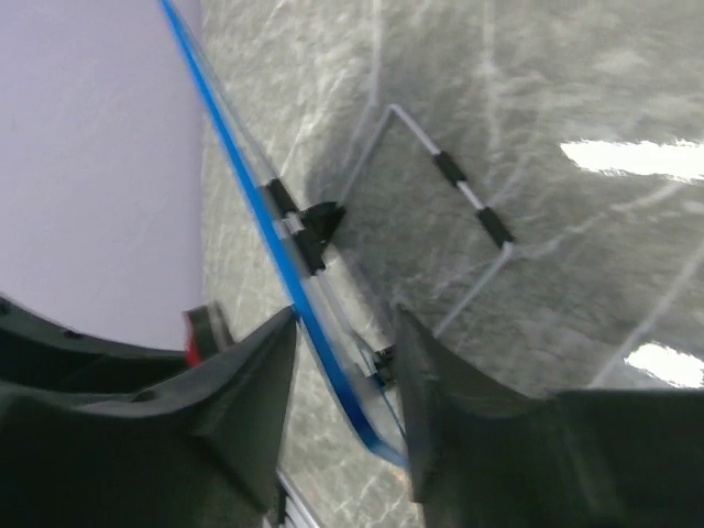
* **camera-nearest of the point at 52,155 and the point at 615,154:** the point at 615,154
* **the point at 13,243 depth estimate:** 63.2 cm
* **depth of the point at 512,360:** 25.7 cm
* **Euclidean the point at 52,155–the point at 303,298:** 67.9 cm
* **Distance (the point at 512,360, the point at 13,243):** 71.6 cm
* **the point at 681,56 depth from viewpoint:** 17.8 cm
